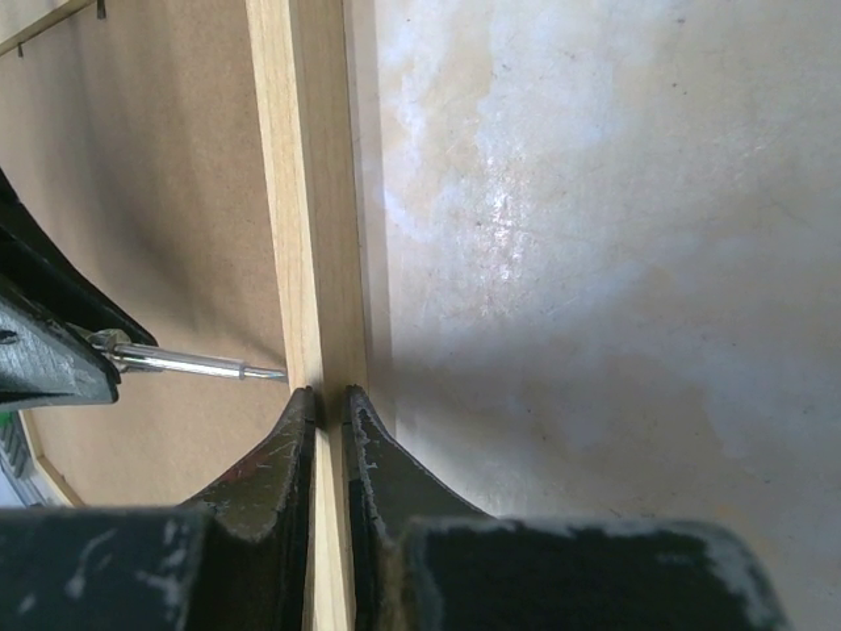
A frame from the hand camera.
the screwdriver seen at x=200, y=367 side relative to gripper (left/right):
Left.
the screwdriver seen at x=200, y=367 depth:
19 cm.
